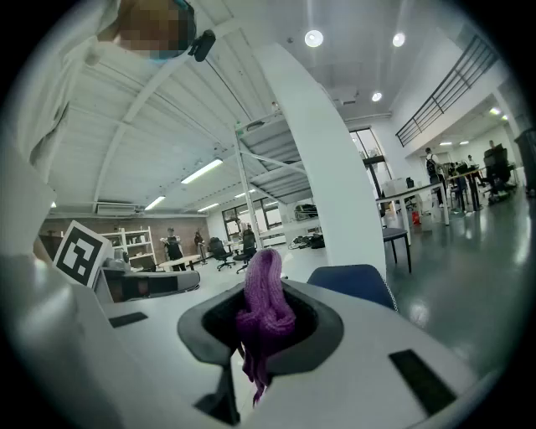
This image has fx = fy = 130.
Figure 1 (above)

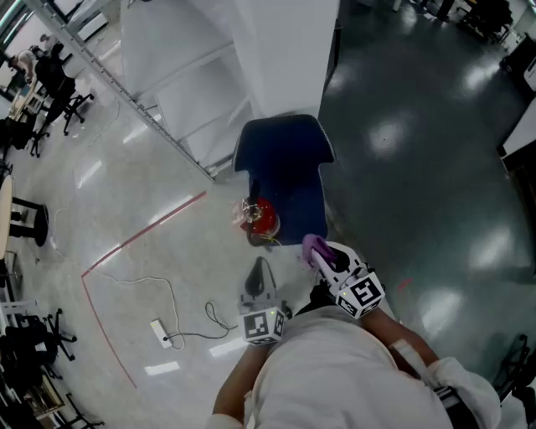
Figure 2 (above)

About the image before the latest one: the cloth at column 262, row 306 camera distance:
0.08 meters
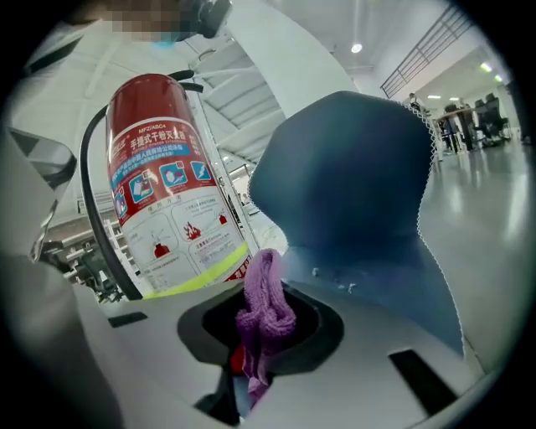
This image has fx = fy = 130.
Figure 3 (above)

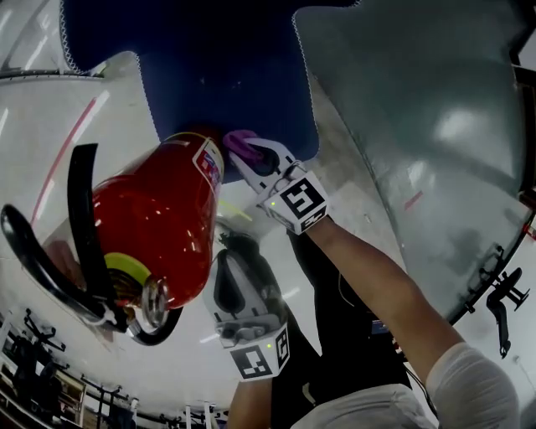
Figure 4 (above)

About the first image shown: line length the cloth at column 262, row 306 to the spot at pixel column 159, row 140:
2.78 meters
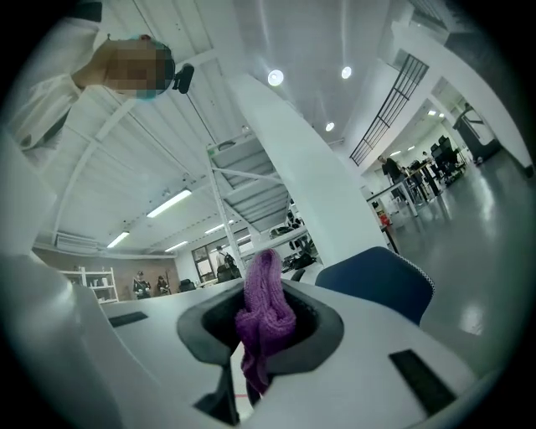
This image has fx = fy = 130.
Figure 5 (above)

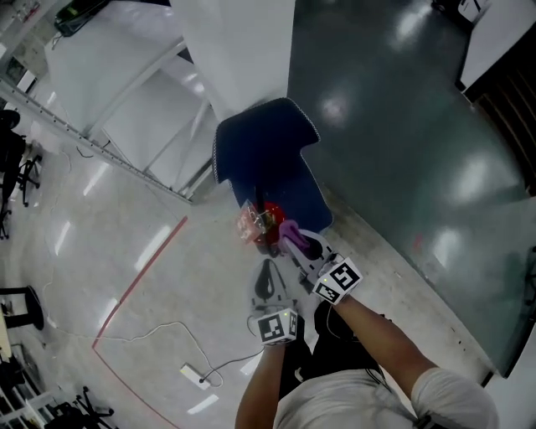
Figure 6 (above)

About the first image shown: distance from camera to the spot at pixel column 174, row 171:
2.60 meters
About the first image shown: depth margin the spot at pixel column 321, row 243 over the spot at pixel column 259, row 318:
1.42 meters
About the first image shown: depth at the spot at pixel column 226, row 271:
3.30 meters
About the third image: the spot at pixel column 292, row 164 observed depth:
0.32 meters
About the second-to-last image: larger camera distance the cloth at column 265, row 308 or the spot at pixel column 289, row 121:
the spot at pixel column 289, row 121
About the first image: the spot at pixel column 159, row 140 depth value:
1.62 meters
